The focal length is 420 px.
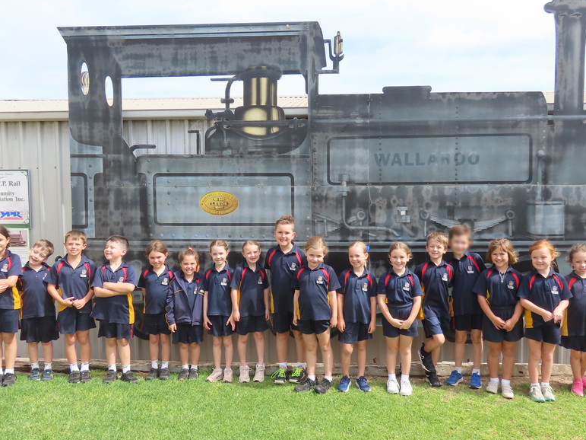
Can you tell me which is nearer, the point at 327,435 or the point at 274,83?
the point at 327,435

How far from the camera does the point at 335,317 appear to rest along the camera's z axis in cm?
401

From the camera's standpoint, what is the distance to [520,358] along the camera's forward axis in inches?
188

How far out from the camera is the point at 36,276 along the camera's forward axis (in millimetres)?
4372

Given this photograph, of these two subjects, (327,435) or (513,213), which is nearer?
(327,435)

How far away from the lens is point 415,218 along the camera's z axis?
4436 mm

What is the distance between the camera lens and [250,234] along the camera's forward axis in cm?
463

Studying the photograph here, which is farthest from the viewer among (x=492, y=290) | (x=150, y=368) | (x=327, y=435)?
(x=150, y=368)

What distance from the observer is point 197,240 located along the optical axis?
4.69 meters

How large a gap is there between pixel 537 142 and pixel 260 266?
314 centimetres

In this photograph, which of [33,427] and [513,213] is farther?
[513,213]

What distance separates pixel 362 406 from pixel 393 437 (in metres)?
0.51

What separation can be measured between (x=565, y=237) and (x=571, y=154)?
0.87m

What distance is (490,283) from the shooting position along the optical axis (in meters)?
3.99

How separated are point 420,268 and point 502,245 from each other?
0.79 m

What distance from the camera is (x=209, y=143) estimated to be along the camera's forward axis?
478 cm

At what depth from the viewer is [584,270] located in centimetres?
388

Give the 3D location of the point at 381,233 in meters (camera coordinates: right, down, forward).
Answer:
(0.95, 0.14, 4.47)

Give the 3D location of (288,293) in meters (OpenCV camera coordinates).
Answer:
(-0.04, 0.73, 4.21)

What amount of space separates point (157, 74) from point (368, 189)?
8.67 ft

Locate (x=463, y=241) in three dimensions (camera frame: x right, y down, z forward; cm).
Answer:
(171, 22, 417)

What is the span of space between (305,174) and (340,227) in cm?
68

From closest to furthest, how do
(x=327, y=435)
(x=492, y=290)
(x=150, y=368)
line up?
1. (x=327, y=435)
2. (x=492, y=290)
3. (x=150, y=368)
